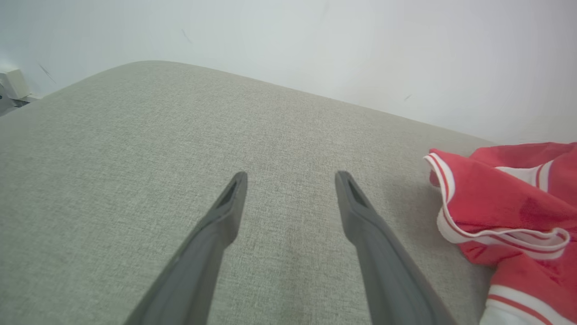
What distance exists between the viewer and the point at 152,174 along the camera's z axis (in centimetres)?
18.4

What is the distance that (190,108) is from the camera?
268 millimetres

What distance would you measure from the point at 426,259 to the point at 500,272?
51 millimetres

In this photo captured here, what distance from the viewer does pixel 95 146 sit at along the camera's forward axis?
19.5 cm

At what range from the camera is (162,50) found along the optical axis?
54.7cm

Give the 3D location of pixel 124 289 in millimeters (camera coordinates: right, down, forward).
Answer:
(-99, 69, 125)

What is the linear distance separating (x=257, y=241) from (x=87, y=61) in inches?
30.58

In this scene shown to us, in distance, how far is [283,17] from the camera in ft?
1.59

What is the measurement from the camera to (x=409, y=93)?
55.6cm

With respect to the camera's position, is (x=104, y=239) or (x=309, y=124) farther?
(x=309, y=124)

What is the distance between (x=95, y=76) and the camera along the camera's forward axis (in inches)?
12.59

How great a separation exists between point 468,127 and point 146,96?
2.461 feet

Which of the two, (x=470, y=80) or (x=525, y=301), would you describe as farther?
(x=470, y=80)

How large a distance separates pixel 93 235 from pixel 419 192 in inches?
11.20

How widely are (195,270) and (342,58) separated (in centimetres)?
57.3

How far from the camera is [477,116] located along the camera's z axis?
1.868ft

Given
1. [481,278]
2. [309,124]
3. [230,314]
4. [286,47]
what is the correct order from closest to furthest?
[230,314] < [481,278] < [309,124] < [286,47]

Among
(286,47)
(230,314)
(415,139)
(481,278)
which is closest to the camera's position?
(230,314)

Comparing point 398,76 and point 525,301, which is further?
point 398,76

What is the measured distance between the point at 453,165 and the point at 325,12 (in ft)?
1.52

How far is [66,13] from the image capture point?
506 millimetres

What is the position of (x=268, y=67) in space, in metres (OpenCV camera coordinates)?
(-0.055, -0.269, 0.551)

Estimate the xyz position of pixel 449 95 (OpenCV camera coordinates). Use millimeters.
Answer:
(410, -199, 548)
